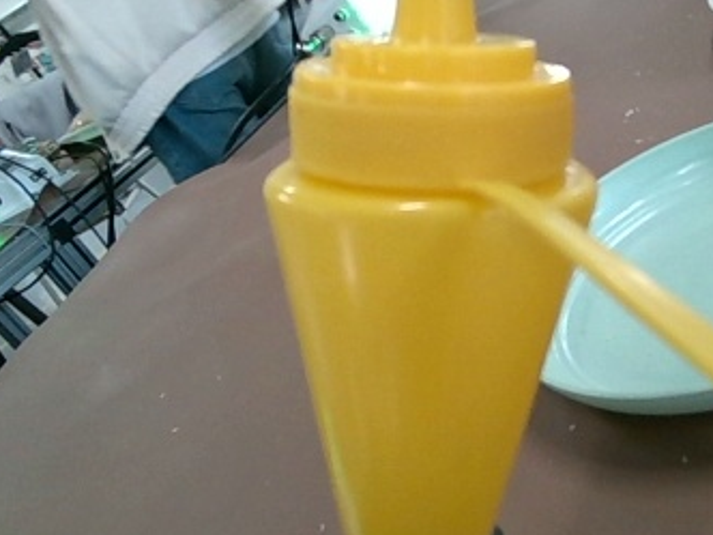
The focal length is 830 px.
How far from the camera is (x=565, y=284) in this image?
0.326ft

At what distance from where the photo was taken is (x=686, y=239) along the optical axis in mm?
368

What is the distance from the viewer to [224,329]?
0.607 m

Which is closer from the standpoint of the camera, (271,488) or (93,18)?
(271,488)

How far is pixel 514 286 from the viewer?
0.311 ft

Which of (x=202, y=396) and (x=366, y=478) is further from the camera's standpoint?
(x=202, y=396)

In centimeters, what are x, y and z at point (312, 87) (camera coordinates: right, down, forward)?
(-0.5, -2.1, 9.9)

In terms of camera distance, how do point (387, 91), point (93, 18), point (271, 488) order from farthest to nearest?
point (93, 18)
point (271, 488)
point (387, 91)

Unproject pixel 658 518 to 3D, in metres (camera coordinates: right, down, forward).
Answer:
(0.097, 0.082, 0.257)

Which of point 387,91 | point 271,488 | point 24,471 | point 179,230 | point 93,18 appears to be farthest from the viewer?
point 93,18

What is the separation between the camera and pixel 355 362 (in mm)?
101

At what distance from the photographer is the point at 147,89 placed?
1.077m

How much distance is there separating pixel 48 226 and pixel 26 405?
0.988 m

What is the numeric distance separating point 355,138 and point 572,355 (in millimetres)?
264

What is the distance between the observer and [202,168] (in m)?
1.125

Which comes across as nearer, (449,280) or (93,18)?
(449,280)

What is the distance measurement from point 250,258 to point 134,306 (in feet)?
0.433

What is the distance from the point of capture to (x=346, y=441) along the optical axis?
10.6 cm

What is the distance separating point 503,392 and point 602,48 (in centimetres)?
64.0

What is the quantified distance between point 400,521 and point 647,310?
4.7 cm

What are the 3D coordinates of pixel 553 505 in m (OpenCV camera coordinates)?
(0.070, 0.085, 0.289)

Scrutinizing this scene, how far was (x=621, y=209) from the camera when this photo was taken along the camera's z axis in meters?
0.406

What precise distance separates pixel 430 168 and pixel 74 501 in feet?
1.566
